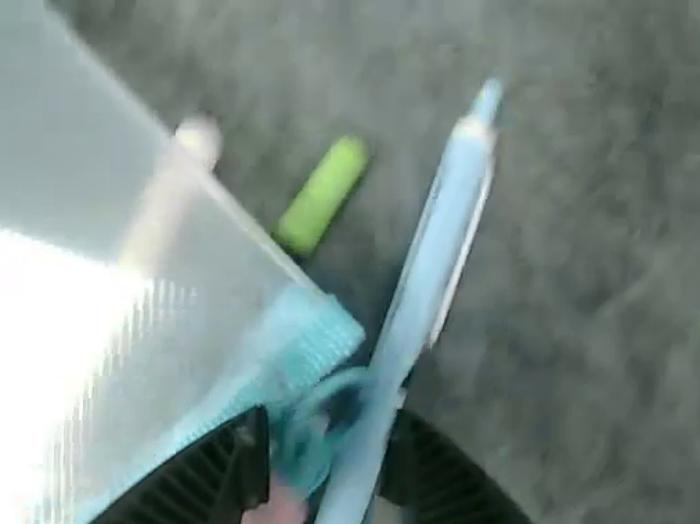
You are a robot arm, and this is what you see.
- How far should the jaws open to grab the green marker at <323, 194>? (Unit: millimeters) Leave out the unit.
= 10
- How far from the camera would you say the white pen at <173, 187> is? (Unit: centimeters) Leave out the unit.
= 14.4
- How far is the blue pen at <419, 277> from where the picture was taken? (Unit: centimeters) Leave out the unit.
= 14.7
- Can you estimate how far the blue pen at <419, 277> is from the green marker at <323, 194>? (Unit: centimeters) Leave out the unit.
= 3.0
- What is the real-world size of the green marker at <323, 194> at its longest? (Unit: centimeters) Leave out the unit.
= 3.2
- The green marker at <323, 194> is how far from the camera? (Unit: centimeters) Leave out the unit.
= 14.3
